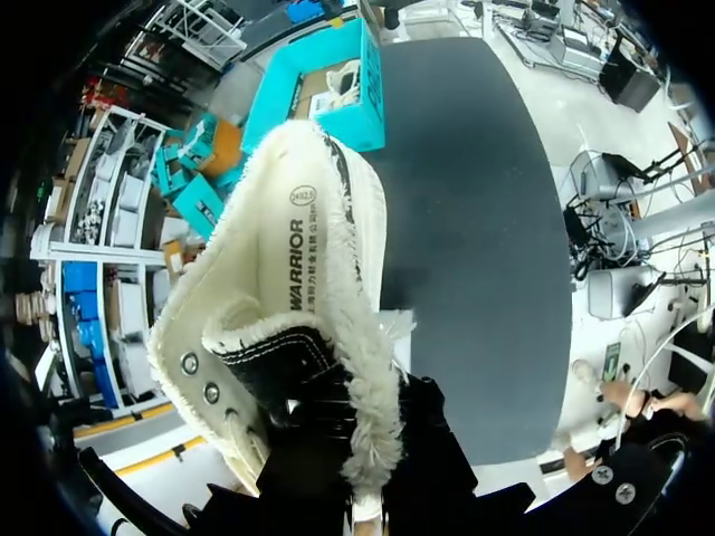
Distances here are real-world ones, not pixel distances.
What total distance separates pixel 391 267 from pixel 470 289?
160 millimetres

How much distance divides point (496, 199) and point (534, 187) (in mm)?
97

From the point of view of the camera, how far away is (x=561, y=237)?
34.6 cm

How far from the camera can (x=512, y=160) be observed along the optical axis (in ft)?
1.244

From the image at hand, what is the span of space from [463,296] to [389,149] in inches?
13.68

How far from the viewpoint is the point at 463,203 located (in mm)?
417

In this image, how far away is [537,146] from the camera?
1.165 feet

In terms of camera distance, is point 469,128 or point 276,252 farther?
point 469,128

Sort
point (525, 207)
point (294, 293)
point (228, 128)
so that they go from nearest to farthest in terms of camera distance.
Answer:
1. point (294, 293)
2. point (525, 207)
3. point (228, 128)

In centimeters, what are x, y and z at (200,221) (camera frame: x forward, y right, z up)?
(129.1, -111.5, 36.4)

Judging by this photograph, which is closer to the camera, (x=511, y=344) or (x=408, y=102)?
(x=511, y=344)

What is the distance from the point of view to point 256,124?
440 millimetres

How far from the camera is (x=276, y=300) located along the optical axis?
0.334 ft

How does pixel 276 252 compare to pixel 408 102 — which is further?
pixel 408 102

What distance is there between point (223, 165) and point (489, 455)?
199.7 centimetres

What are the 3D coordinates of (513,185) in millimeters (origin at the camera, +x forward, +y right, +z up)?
(381, 297, 179)

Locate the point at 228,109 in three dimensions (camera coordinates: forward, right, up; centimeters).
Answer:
(154.5, -129.5, 156.8)

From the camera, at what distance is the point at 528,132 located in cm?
36.0

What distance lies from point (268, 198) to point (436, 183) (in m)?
0.411

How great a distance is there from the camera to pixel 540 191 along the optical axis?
36.0 centimetres

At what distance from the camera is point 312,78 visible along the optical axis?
1.787ft

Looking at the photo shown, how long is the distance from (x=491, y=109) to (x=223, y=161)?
1595mm

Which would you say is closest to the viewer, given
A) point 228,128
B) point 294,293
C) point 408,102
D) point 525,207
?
point 294,293
